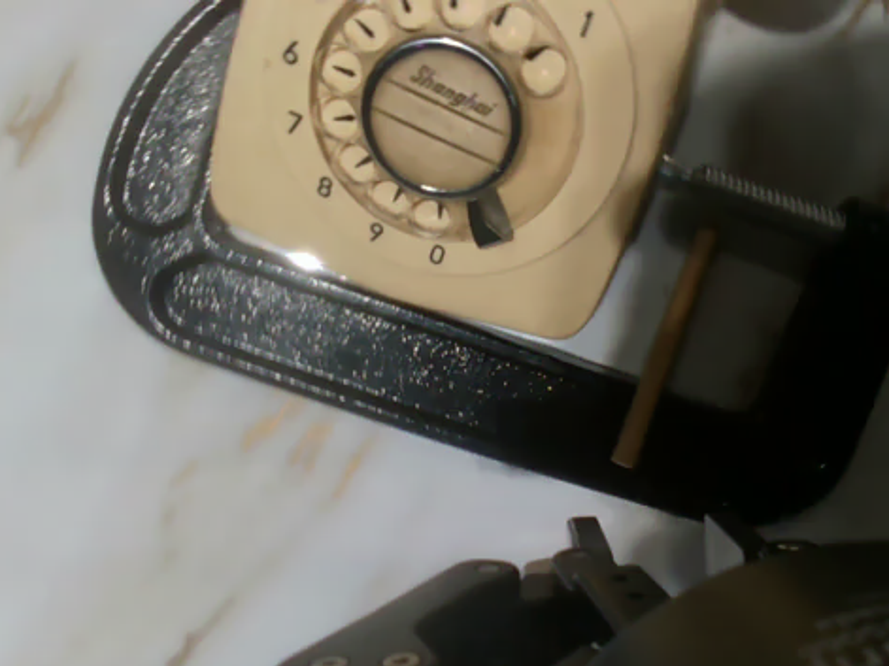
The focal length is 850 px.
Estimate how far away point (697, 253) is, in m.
0.301
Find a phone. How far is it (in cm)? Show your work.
Location: (444, 131)
Opposite edges: (228, 73), (652, 176)
Size in the image = √((652 − 228)² + (176 − 73)²) = 436 px
Real size ≈ 12.0 cm
Distance = focal length × real size / size in the image = 850 × 12.0 / 436 = 23.4 cm
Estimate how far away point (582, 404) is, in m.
0.300
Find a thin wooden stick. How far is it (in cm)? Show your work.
Location: (670, 333)
Opposite edges: (622, 466), (709, 228)
Size in the image = √((709 − 622)² + (466 − 228)²) = 253 px
Real size ≈ 8.9 cm
Distance = focal length × real size / size in the image = 850 × 8.9 / 253 = 29.9 cm
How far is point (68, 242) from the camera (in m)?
0.300
